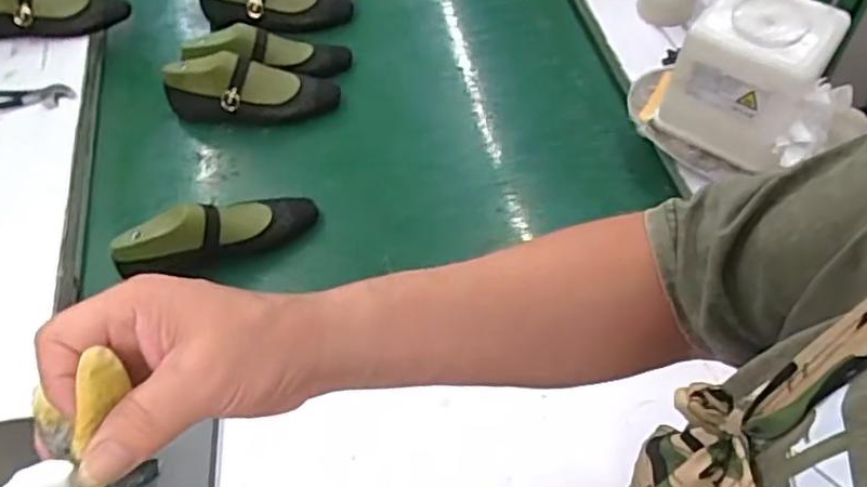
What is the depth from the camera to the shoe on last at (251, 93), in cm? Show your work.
Opposite edges: (163, 84), (340, 93)
True size across the view ≈ 27.4 cm
Size in the image = √((340 - 163)² + (93 - 84)²) = 177 px
Focal length ≈ 670 px
Distance from the camera = focal length · true size / size in the image = 670 · 27.4 / 177 = 103.7 cm
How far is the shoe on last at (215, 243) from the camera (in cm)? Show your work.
Opposite edges: (111, 243), (312, 229)
True size across the view ≈ 27.2 cm
Size in the image = √((312 - 111)² + (243 - 229)²) = 201 px
Distance from the camera = focal length · true size / size in the image = 670 · 27.2 / 201 = 90.7 cm
